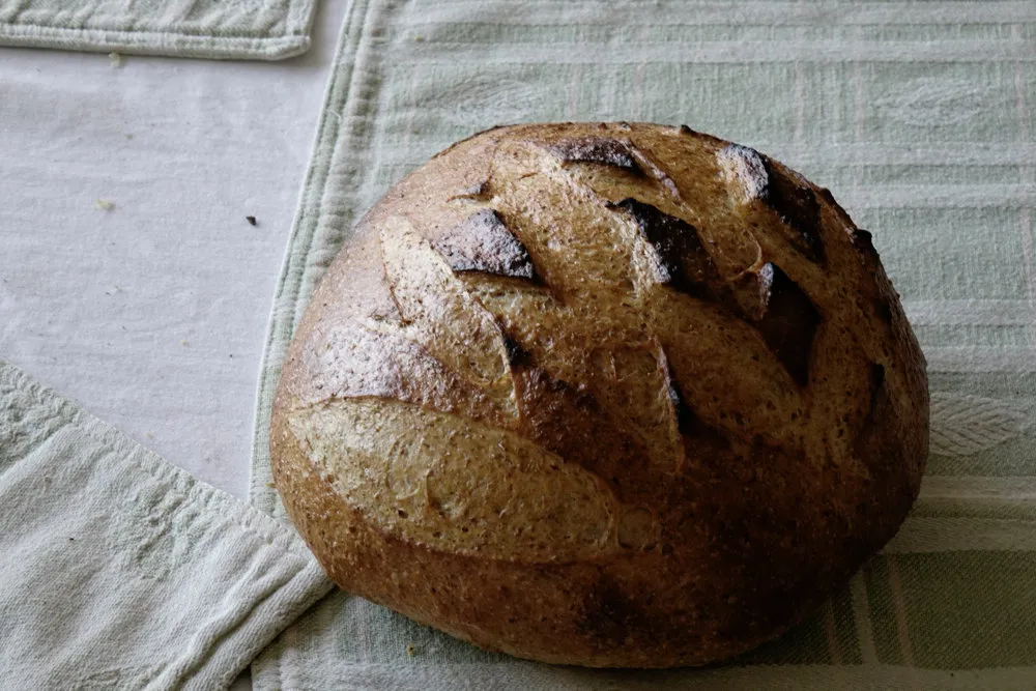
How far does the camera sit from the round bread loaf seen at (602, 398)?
Around 61.6 cm

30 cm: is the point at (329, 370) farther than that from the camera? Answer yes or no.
Yes

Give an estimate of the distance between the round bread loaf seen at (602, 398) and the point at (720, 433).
Around 4.3 cm

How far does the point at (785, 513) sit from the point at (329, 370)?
Around 17.3 cm

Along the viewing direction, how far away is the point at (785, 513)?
Around 62.4 cm

